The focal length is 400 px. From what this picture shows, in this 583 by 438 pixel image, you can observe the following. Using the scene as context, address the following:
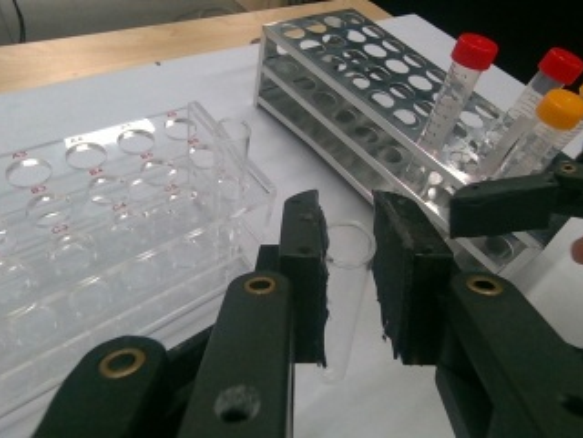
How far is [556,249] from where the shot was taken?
0.31 metres

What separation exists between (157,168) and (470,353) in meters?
0.16

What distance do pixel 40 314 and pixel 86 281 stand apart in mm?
41

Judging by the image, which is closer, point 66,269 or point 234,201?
point 66,269

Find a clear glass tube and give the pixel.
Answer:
(343,274)

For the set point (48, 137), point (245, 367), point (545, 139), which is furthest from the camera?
point (48, 137)

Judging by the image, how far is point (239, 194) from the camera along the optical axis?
19.0 cm

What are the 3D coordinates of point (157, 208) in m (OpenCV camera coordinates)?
(-0.059, -0.004, 0.177)

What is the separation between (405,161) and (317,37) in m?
0.12

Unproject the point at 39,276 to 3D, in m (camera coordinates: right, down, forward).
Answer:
(-0.093, 0.021, 0.148)

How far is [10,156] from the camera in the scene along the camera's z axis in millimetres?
179

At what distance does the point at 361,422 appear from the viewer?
201mm

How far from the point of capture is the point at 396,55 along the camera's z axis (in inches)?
12.09

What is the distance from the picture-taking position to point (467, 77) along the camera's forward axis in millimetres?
207

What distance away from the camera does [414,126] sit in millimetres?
250

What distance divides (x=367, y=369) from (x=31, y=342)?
0.17 metres

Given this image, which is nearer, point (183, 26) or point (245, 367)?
point (245, 367)

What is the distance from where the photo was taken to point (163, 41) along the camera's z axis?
0.43m
